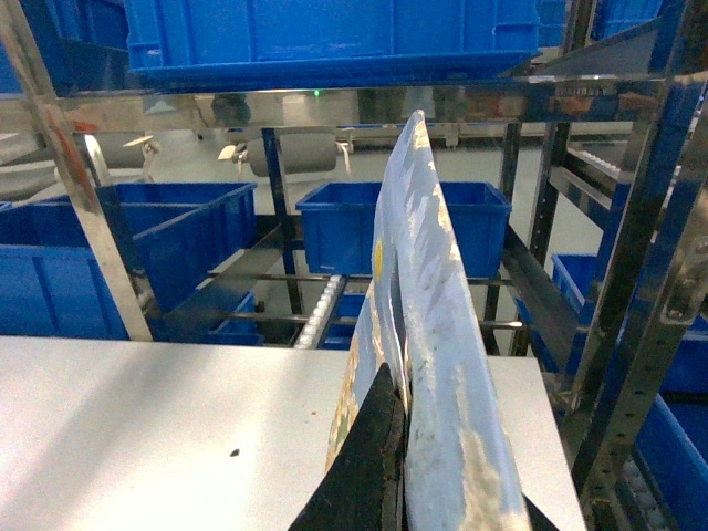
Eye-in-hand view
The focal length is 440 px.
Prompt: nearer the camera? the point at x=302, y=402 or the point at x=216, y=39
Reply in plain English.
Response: When the point at x=302, y=402 and the point at x=216, y=39 are compared by distance to the camera, the closer is the point at x=216, y=39.

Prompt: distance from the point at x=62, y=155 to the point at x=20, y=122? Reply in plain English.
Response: From the point at x=62, y=155 to the point at x=20, y=122 it is 50 mm.

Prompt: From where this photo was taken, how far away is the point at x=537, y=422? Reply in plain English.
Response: From the viewpoint of this photo, the point at x=537, y=422 is 523 mm away.

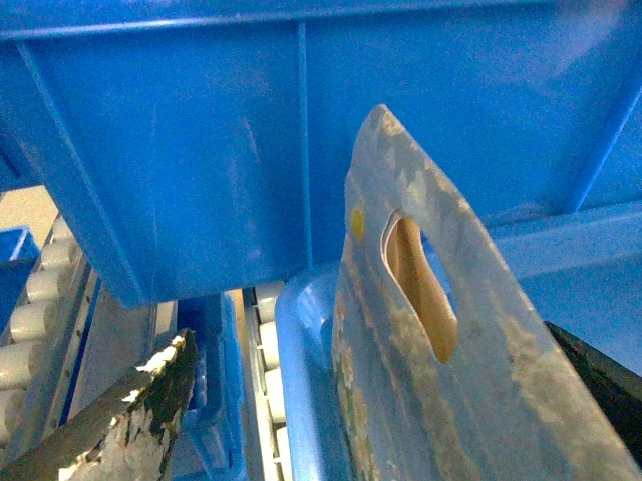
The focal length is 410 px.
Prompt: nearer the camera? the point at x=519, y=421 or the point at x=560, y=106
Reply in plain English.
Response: When the point at x=519, y=421 and the point at x=560, y=106 are compared by distance to the camera, the closer is the point at x=519, y=421.

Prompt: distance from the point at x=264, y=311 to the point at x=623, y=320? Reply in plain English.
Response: From the point at x=264, y=311 to the point at x=623, y=320 it is 240 mm.

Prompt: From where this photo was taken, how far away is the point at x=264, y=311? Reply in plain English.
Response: From the viewpoint of this photo, the point at x=264, y=311 is 287 mm away.

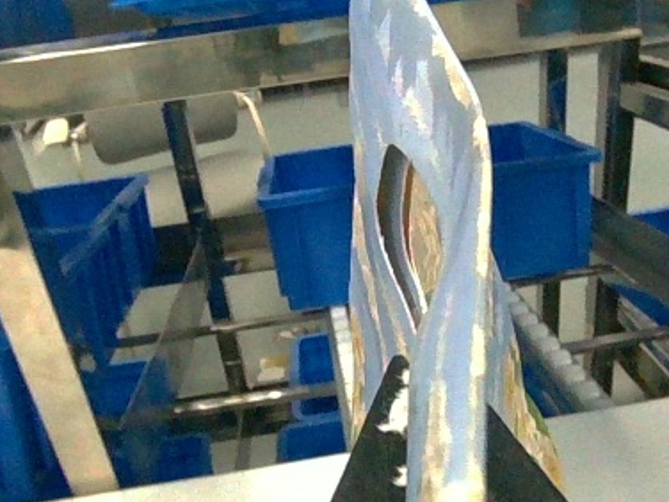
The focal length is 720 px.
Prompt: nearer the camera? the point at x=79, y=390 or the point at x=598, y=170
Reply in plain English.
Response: When the point at x=79, y=390 and the point at x=598, y=170 are compared by distance to the camera, the closer is the point at x=79, y=390.

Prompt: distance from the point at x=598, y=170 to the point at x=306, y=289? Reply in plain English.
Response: From the point at x=598, y=170 to the point at x=306, y=289 it is 584 mm.

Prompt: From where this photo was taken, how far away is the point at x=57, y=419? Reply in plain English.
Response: From the viewpoint of this photo, the point at x=57, y=419 is 538 mm away.

